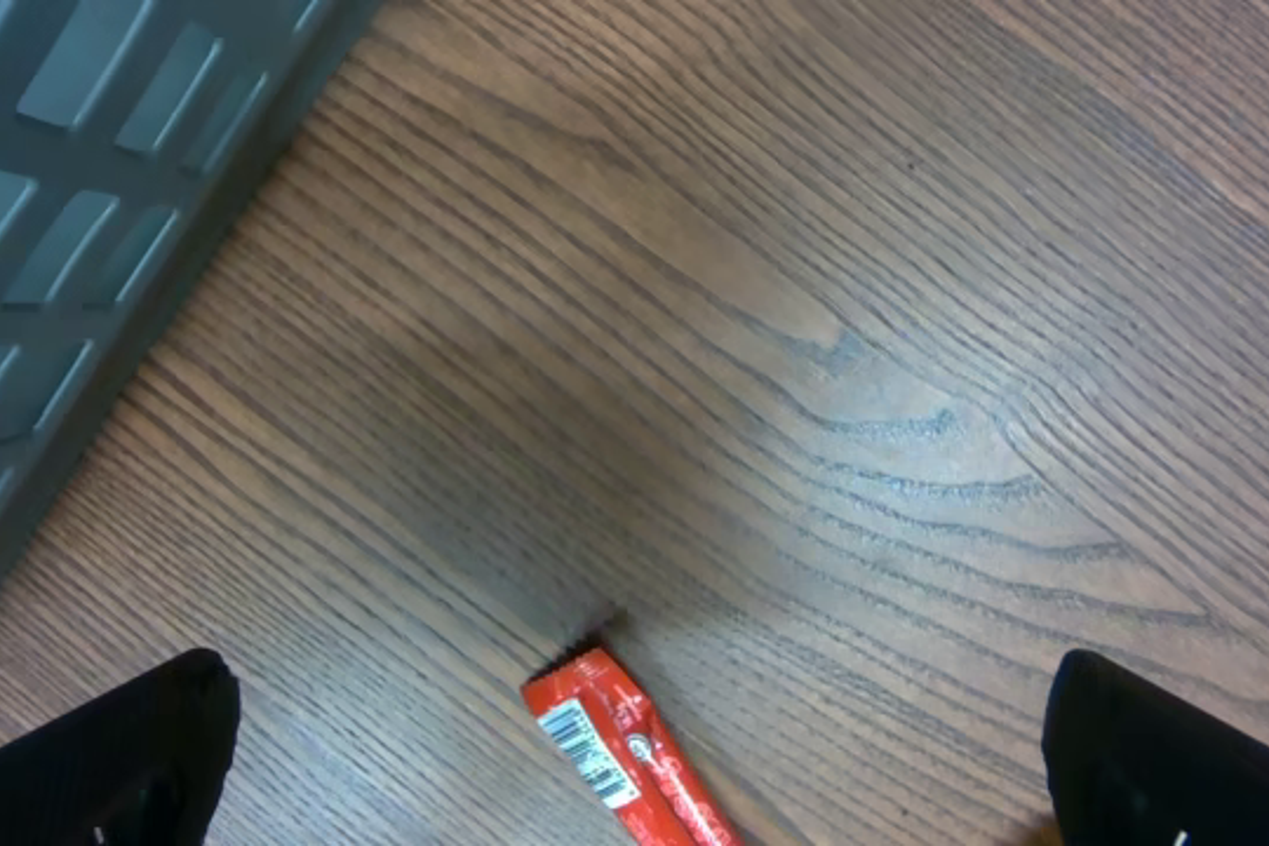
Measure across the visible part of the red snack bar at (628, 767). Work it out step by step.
Physical size ≈ 2.7 cm
Edges: (597, 792), (669, 735)
Apparent size = √((669 - 597)² + (792 - 735)²) = 92 px
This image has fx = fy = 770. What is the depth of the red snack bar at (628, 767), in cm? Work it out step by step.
Distance from the camera = focal length · physical size / apparent size = 770 · 2.7 / 92 = 22.6 cm
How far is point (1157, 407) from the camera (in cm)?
21.0
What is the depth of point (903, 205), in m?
0.209
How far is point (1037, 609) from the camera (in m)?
0.216
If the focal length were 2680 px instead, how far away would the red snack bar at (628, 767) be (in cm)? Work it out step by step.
Distance from the camera = focal length · physical size / apparent size = 2680 · 2.7 / 92 = 78.7 cm
